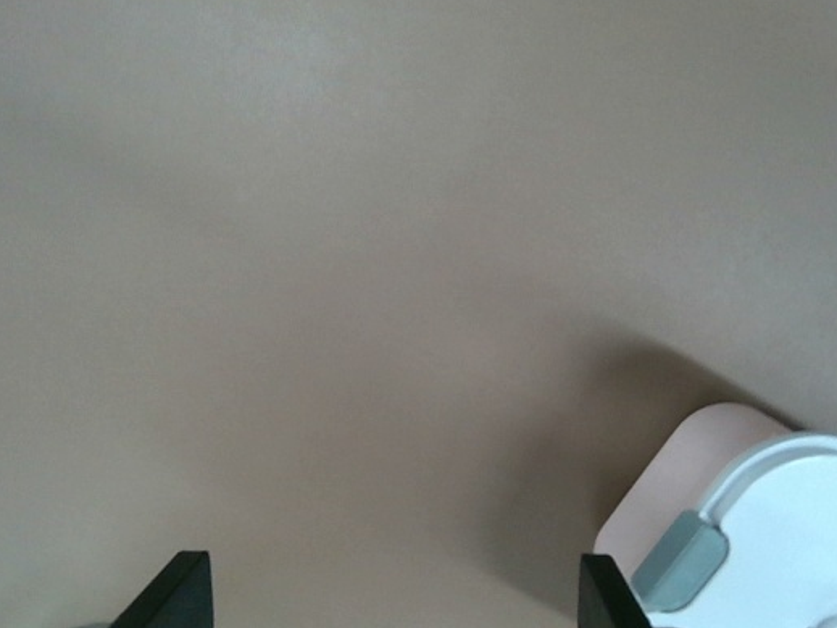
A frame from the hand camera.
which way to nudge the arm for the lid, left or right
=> right
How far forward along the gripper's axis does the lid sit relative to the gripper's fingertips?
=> roughly 21.2 cm
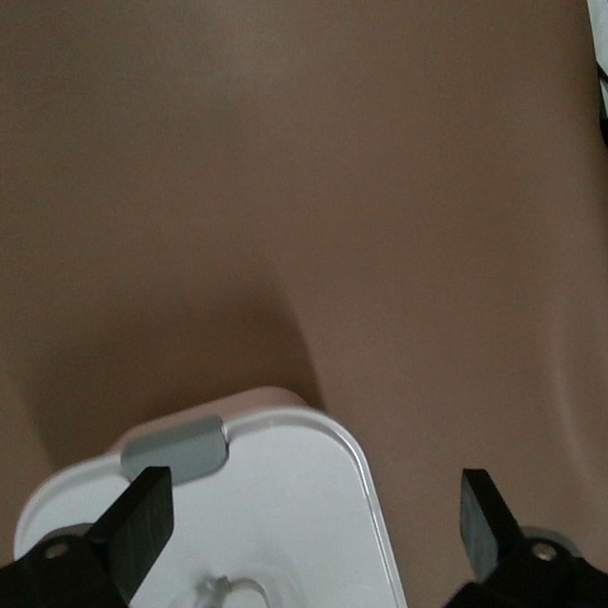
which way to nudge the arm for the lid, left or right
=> left
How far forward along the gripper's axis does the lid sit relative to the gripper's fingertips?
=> roughly 16.4 cm
